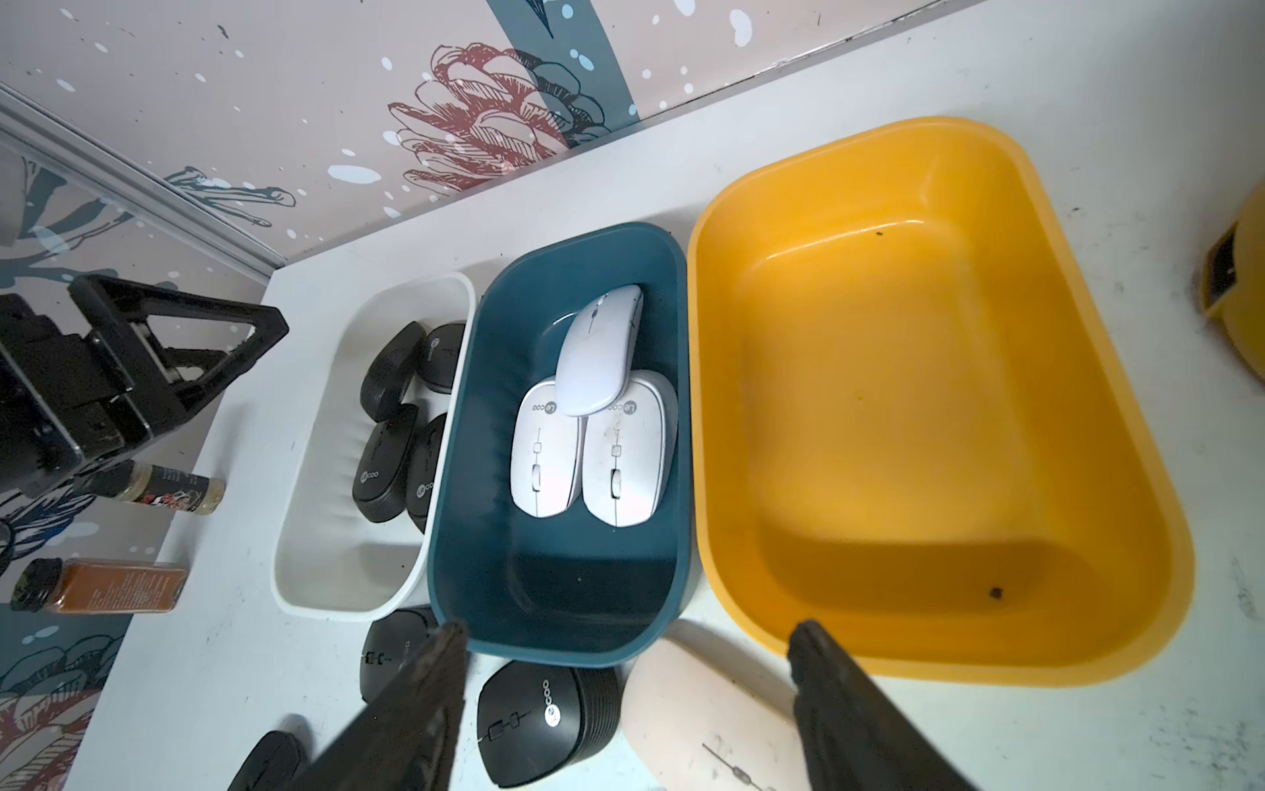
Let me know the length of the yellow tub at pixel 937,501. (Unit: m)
Approx. 0.248 m.
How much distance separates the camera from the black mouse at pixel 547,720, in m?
Approx. 0.241 m.
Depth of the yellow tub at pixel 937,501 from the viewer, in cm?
Approx. 22.7 cm.
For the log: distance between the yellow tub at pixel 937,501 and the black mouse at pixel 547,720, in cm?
Approx. 23.4 cm.
